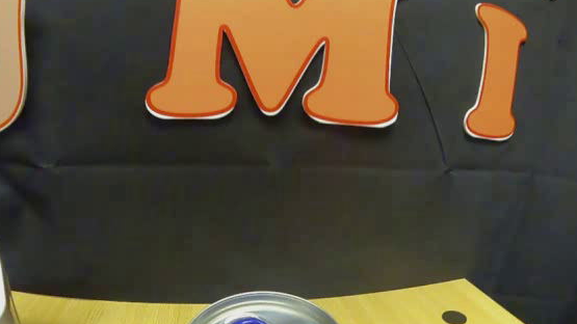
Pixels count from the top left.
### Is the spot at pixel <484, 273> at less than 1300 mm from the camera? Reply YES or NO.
YES

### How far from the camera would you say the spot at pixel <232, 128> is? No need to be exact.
473 mm

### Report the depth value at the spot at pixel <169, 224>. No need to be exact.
519 mm

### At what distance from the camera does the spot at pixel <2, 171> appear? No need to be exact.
420 mm

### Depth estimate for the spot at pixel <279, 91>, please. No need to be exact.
466 mm

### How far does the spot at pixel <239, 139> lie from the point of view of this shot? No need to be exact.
483 mm

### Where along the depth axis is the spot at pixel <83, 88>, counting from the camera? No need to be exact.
409 mm

